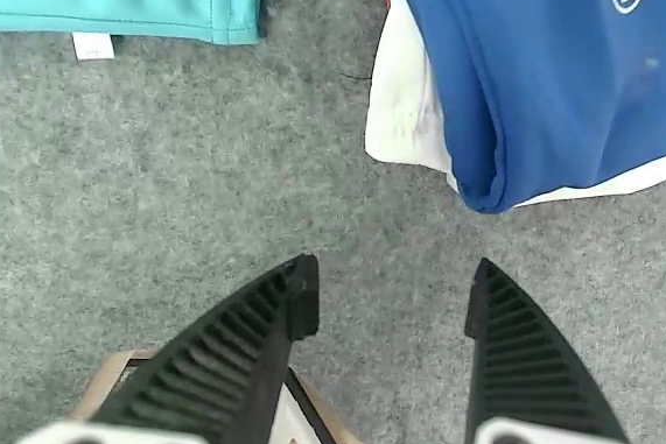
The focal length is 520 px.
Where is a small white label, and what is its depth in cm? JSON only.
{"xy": [91, 46], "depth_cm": 20.3}
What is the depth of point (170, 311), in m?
0.230
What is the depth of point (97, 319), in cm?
22.7
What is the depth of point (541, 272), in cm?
24.8
